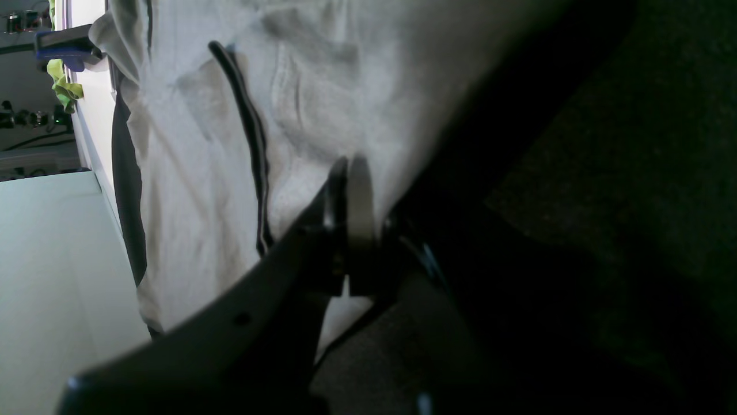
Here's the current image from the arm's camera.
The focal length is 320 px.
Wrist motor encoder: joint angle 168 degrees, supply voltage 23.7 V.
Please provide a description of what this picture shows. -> The picture shows a dark gripper, blurred in the foreground, over a large light grey piece of fabric with dark trim, with a dark surface to the right and a pale panel and some equipment to the left.
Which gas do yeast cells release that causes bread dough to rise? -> Yeast cells release carbon dioxide, which causes bread dough to rise.
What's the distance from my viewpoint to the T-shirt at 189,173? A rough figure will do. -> 0.28 metres
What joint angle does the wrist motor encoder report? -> 168 degrees
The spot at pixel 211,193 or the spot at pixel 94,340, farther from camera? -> the spot at pixel 94,340
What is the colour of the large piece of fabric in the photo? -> The large piece of fabric is light grey.
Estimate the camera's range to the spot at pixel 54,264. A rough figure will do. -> 0.70 metres
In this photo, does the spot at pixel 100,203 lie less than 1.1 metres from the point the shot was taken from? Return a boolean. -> true
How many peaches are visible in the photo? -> None are visible.
